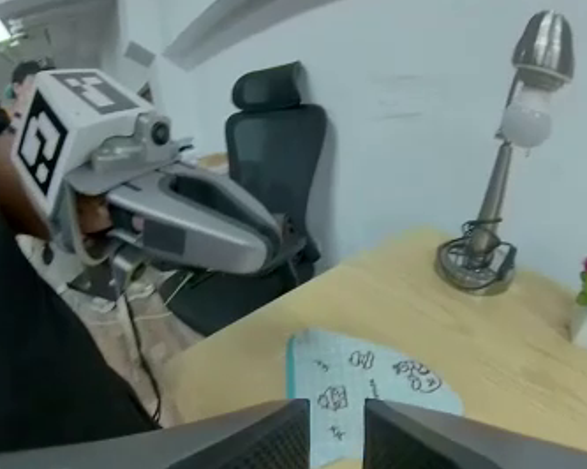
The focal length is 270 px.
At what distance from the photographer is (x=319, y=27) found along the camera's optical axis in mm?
788

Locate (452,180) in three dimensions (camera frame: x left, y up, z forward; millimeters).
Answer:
(-426, 158, 645)

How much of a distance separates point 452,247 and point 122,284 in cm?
50.0

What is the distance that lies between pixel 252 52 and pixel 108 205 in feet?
4.070

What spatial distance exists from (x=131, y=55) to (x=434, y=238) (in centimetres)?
228.4

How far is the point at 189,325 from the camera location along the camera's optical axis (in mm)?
887

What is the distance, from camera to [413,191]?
0.757 metres

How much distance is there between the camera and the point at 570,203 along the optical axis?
409 millimetres

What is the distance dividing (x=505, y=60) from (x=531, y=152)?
0.712 ft

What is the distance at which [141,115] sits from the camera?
7.12 inches

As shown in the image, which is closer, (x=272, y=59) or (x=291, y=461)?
(x=291, y=461)

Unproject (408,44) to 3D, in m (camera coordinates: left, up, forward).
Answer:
(-0.282, 0.515, 0.599)

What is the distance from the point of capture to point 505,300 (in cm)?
34.6

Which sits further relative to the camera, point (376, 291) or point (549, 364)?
point (376, 291)

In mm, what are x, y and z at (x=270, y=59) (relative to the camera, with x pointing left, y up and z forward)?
(112, 730, 1035)

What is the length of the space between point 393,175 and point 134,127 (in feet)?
2.485

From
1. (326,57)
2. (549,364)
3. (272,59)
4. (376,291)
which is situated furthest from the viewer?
(272,59)

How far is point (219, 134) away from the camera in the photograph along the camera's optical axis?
162.1 cm

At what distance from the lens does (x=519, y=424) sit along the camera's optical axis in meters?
0.179

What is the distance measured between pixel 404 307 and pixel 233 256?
0.312 meters

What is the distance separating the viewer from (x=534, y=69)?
0.157 meters

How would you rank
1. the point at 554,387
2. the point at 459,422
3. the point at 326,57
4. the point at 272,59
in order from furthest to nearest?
1. the point at 272,59
2. the point at 326,57
3. the point at 554,387
4. the point at 459,422
